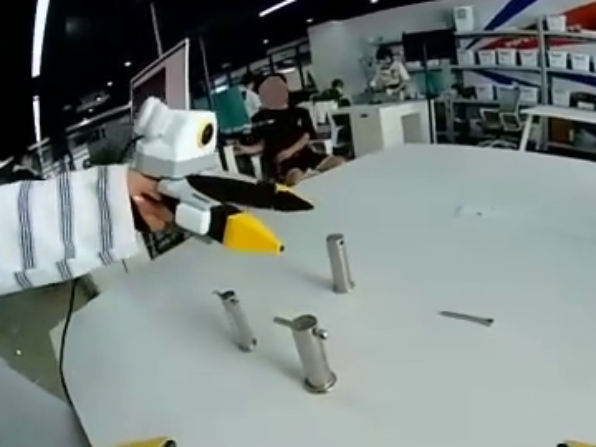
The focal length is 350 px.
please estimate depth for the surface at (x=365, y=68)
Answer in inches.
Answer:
Around 218.7 inches.
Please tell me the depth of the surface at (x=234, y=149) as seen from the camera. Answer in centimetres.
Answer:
Around 229.7 centimetres.
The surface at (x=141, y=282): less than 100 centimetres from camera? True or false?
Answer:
True.
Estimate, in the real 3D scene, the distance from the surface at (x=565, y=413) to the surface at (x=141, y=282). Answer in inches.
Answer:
Around 23.4 inches.
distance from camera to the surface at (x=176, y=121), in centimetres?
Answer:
Around 30.6 centimetres.
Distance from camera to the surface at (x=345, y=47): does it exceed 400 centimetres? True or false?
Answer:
True.
